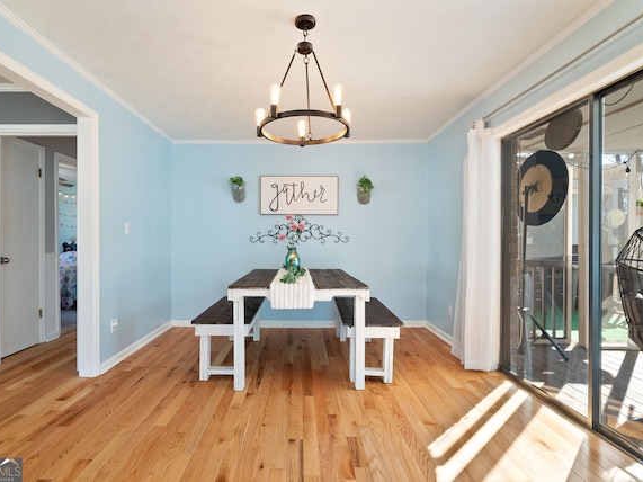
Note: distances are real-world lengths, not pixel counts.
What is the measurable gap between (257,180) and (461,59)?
2.62 m

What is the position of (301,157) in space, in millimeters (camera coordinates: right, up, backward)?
(-252, 1028, -4369)

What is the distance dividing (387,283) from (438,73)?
2494 millimetres

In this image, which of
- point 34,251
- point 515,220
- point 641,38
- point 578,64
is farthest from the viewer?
point 34,251

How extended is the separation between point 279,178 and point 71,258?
395cm

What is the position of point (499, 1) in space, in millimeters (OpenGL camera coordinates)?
(912, 1229, -1862)

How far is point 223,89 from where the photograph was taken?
9.48 ft

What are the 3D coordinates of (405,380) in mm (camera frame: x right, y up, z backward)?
(652, -1078, -2787)

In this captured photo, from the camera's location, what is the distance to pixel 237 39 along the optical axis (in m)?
2.17

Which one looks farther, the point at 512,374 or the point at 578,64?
the point at 512,374

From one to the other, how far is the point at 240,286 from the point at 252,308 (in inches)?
31.9

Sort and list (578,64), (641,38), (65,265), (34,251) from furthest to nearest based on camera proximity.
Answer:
(65,265)
(34,251)
(578,64)
(641,38)

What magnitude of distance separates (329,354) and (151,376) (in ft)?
5.07

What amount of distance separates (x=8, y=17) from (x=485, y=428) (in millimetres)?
3530

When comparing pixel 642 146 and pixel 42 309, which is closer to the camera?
pixel 642 146

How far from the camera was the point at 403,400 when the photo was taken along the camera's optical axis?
95.7 inches

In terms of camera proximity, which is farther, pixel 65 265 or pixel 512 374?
pixel 65 265

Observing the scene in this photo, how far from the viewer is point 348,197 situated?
4.40m

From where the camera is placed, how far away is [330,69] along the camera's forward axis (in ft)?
8.41

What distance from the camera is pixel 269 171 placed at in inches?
172

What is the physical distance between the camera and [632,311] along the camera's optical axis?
185cm

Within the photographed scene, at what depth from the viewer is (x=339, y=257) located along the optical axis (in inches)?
174

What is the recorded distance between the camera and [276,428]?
202cm
